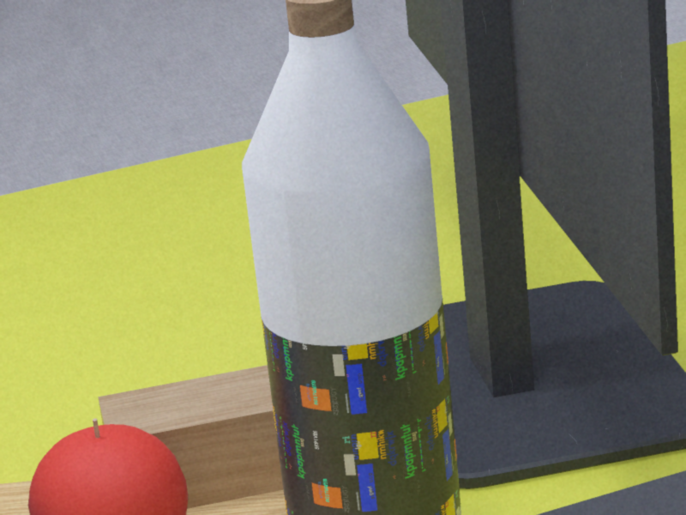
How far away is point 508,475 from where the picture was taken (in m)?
1.113

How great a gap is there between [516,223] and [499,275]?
3.3 cm

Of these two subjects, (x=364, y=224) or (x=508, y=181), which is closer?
(x=364, y=224)

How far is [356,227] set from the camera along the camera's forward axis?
0.914 m

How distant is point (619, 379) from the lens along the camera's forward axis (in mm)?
1192

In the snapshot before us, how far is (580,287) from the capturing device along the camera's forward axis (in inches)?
51.67

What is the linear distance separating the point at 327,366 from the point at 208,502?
0.209 metres

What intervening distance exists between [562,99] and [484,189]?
12.3 cm

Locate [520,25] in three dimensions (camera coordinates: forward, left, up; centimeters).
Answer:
(108.3, -9.5, 12.4)

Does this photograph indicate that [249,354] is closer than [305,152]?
No

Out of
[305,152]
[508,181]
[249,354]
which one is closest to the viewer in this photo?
[305,152]

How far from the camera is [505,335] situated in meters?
1.173

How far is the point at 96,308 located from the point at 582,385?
0.367 metres

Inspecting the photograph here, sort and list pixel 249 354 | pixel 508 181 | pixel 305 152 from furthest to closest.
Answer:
pixel 249 354 > pixel 508 181 > pixel 305 152

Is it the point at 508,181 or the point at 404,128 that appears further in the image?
the point at 508,181

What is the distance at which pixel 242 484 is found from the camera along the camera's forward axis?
112.3 centimetres

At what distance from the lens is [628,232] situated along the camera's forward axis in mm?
947

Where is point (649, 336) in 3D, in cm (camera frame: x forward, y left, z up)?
(94.2, -14.3, -3.7)

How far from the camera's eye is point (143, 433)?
1057 mm

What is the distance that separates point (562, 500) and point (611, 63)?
276mm

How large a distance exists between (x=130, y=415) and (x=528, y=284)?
13.34 inches

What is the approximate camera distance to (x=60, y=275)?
144.1 cm

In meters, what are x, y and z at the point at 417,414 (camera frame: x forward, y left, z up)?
(0.962, -0.035, -0.074)
